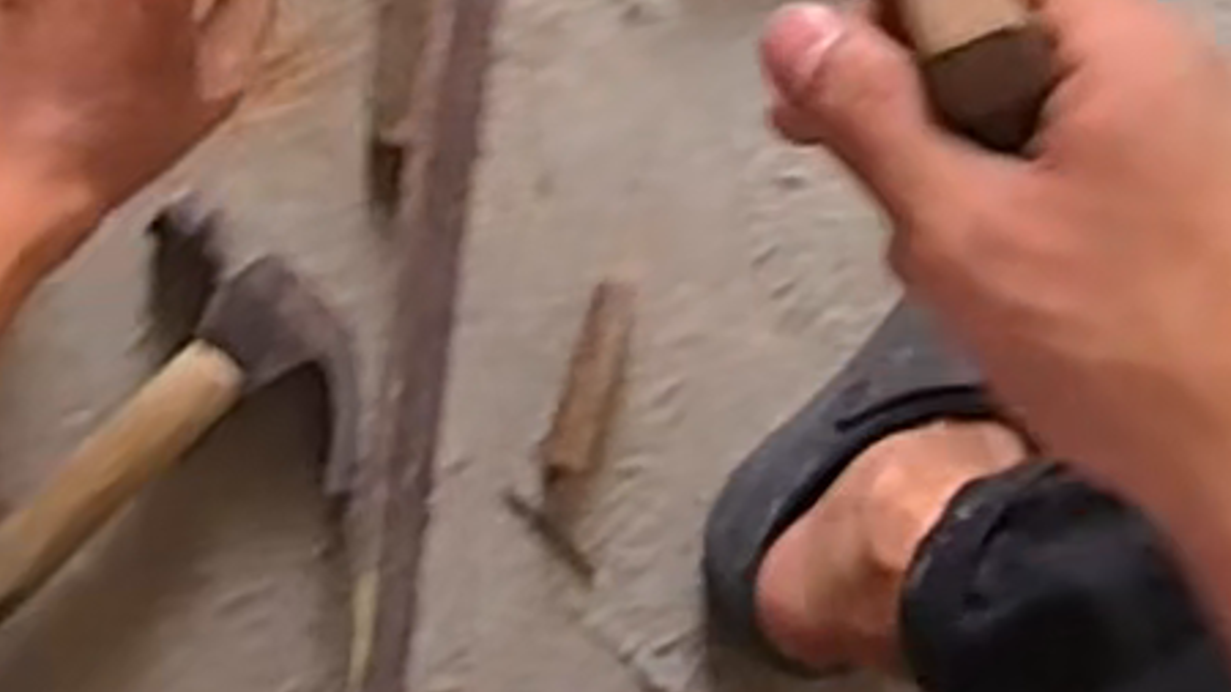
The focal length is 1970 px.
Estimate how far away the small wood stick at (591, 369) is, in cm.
78.3
